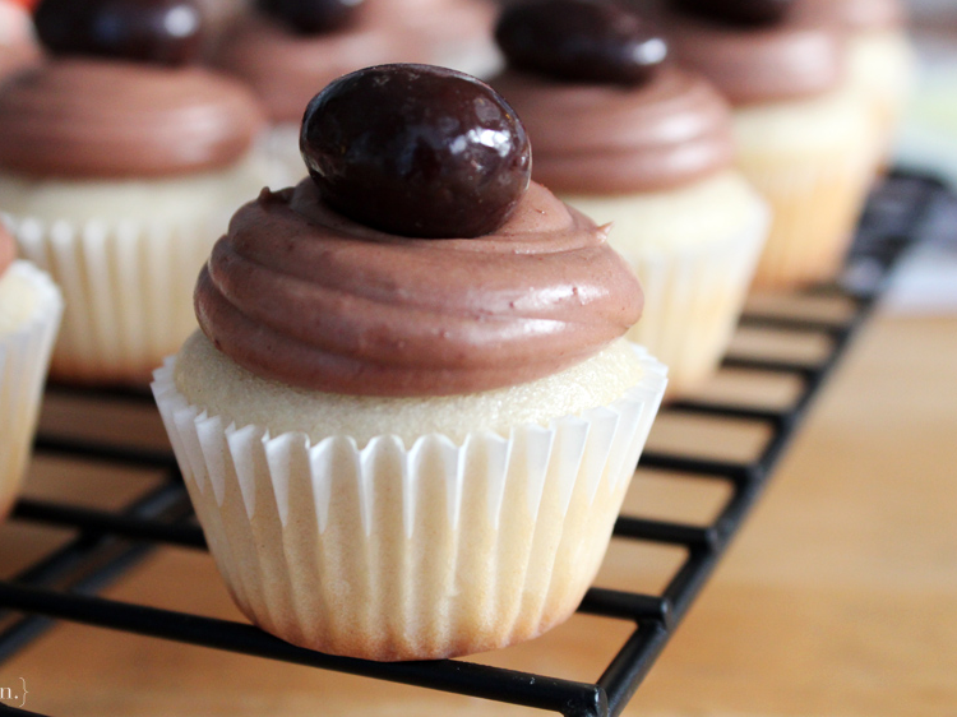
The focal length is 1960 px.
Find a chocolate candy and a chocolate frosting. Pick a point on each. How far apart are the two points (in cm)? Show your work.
Chocolate candy: pixel (417, 151), depth: about 17.2 cm
Chocolate frosting: pixel (410, 299), depth: about 17.3 cm
Gap in the image plane: about 1.3 cm
Depth gap = 17.3 - 17.2 = 0.1 cm
Distance = sqrt(gap in the image plane^2 + depth gap^2) = sqrt(1.3^2 + 0.1^2) = 1.3 cm
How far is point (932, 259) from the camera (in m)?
0.354
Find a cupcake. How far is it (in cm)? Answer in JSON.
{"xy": [408, 382], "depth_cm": 17.4}
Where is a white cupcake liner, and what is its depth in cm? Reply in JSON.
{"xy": [412, 526], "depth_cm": 18.1}
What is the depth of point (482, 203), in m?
0.176
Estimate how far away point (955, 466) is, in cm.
26.5
